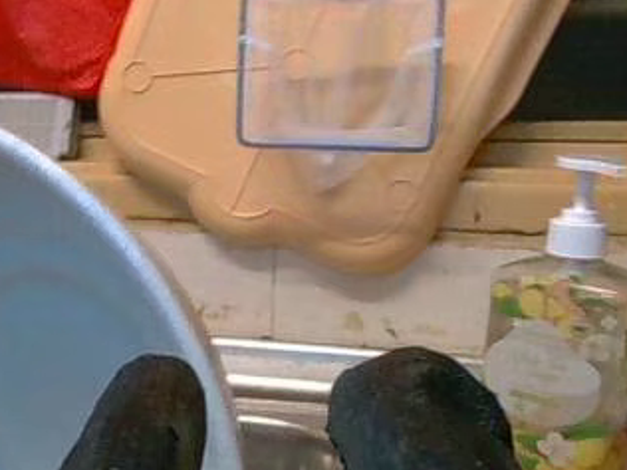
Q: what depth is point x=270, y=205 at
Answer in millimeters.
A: 560
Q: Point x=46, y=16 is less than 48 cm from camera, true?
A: no
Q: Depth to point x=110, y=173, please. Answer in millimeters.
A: 606
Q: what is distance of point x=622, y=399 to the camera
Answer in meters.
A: 0.437
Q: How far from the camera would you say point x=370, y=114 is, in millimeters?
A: 517
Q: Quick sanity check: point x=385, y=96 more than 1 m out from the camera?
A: no
